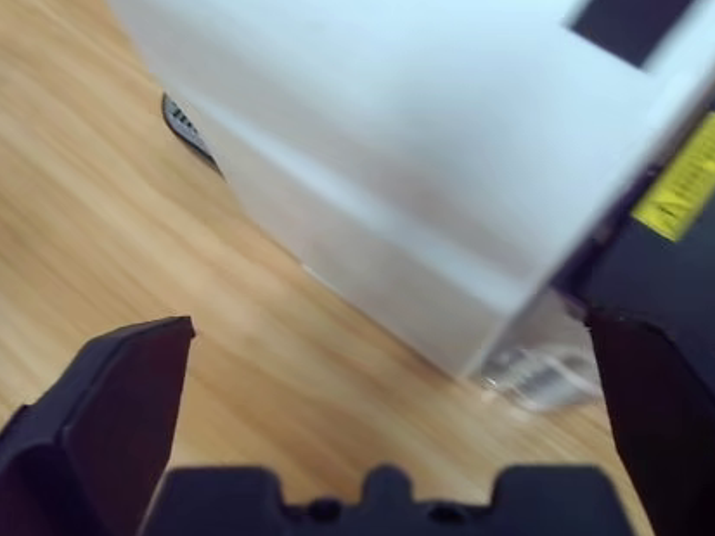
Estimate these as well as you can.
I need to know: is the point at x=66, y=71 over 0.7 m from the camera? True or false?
false

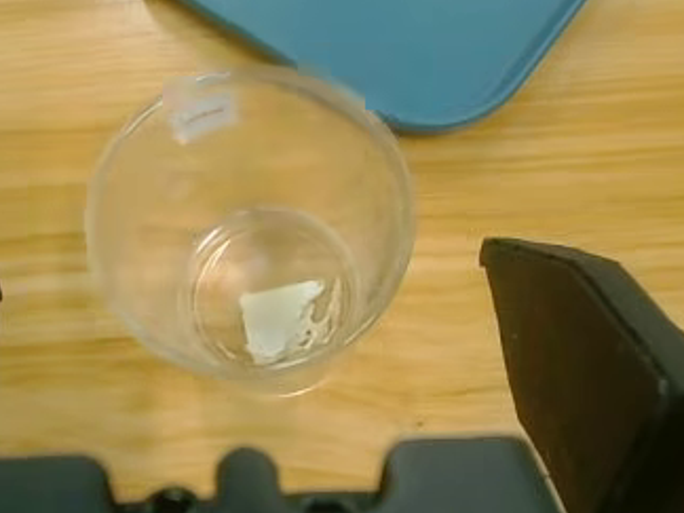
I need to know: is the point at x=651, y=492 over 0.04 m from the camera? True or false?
true

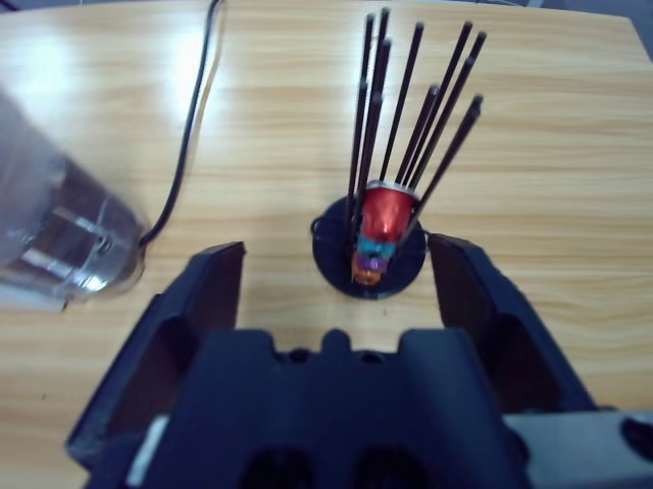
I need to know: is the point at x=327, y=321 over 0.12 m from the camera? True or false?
true

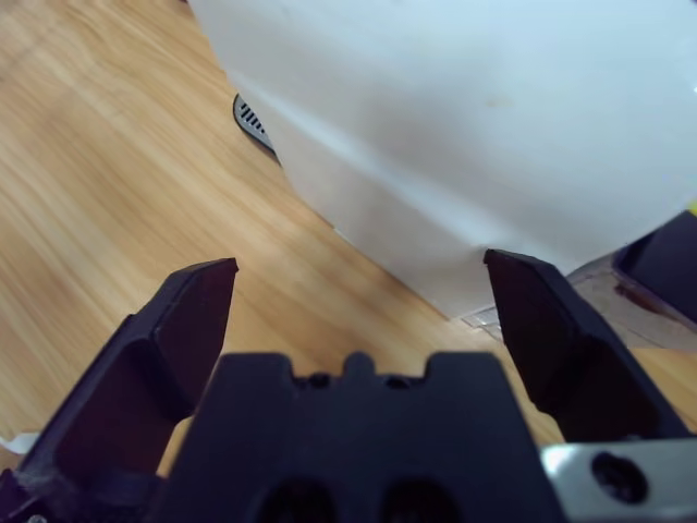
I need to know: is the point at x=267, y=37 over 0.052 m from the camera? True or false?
true

